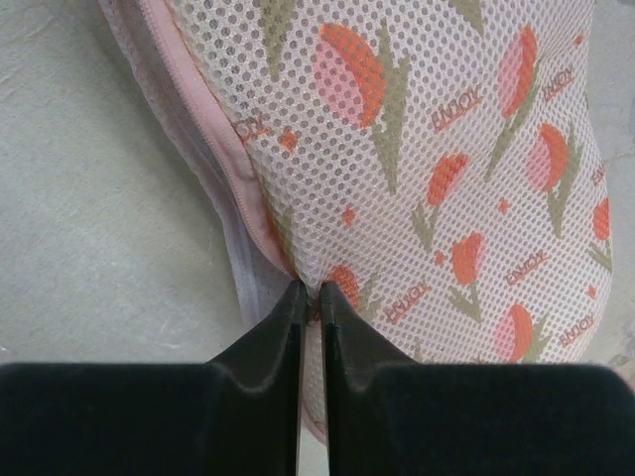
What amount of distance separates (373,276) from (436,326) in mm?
41

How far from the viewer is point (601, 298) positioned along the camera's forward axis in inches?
8.14

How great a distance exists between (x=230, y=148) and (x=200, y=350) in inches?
4.11

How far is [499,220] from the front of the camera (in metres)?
0.18

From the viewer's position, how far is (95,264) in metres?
0.17

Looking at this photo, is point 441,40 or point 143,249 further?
point 143,249

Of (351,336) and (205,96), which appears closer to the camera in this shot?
(351,336)

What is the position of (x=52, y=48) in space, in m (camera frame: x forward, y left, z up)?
(0.142, 0.088, 0.063)

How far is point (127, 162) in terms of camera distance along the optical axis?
0.521 feet

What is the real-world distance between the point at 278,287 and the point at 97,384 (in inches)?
5.16

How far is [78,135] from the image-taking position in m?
0.15

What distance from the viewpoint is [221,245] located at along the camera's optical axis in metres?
0.18

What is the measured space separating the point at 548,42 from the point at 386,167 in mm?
82

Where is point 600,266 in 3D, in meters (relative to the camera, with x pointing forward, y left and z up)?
(0.203, -0.136, -0.014)

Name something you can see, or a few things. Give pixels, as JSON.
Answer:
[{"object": "flat peach mesh laundry bag", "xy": [444, 149]}]

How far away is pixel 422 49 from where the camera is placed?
0.14 metres

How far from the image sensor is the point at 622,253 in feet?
0.88

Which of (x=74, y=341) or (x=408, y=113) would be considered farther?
(x=74, y=341)
